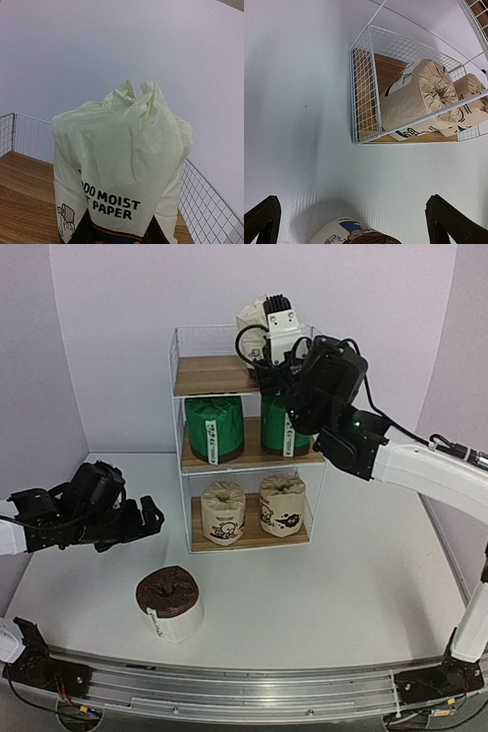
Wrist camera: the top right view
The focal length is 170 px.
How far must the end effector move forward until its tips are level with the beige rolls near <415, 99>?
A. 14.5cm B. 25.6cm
A
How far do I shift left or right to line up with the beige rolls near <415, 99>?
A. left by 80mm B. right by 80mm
B
